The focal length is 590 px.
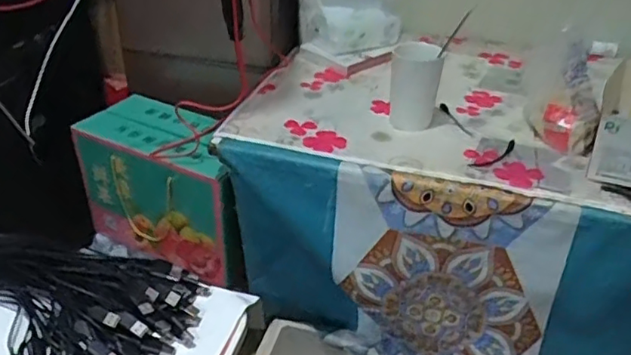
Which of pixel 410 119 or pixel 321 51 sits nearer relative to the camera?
pixel 410 119

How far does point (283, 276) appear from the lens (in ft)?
3.375

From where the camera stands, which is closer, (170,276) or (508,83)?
(170,276)

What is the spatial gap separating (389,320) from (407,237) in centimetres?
15.5

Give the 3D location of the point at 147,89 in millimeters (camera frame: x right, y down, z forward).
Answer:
(-350, -183, 1226)

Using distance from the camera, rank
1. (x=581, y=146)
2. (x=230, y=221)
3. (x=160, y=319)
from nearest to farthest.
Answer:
(x=160, y=319), (x=581, y=146), (x=230, y=221)

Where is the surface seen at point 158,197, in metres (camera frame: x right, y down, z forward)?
(-0.267, 0.034, 1.000)

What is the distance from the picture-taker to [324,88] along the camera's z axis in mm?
1007

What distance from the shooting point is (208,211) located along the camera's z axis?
967mm

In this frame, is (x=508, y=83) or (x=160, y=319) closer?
(x=160, y=319)

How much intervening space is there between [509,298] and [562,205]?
171 mm

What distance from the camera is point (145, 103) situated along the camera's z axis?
111.5 cm

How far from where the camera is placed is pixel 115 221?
3.649 feet

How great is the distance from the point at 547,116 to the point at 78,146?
789 millimetres

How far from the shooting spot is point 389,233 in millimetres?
853

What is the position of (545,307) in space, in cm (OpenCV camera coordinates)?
(33.2, 18.8, 84.8)

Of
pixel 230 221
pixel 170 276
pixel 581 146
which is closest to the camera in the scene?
pixel 170 276

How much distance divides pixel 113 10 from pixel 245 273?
0.554 m

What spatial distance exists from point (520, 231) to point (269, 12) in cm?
55.6

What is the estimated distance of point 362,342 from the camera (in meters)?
1.005

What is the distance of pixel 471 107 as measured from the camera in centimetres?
100.1

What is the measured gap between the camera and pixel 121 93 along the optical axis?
4.030 ft

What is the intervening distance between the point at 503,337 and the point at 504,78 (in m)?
0.494
